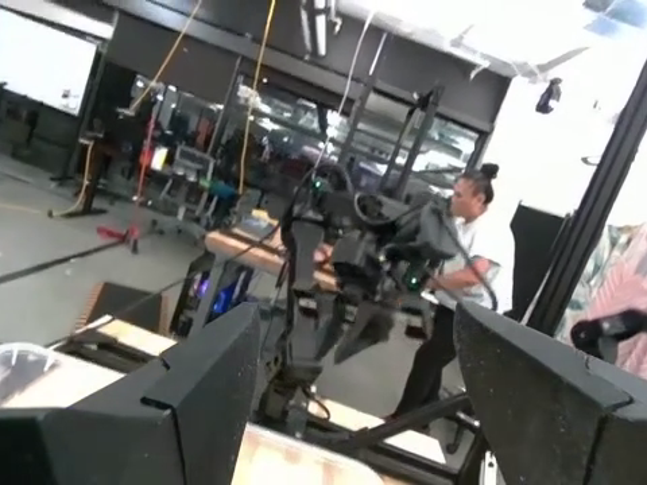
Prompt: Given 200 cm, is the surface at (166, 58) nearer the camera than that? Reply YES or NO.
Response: NO

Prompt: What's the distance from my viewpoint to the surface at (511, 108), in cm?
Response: 488.2 cm

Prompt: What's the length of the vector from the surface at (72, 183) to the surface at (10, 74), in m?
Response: 1.273 m

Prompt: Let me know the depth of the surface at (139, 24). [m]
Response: 4.725 m

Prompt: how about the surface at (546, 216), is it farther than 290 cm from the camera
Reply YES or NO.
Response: YES

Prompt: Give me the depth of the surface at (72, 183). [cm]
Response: 486.5 cm

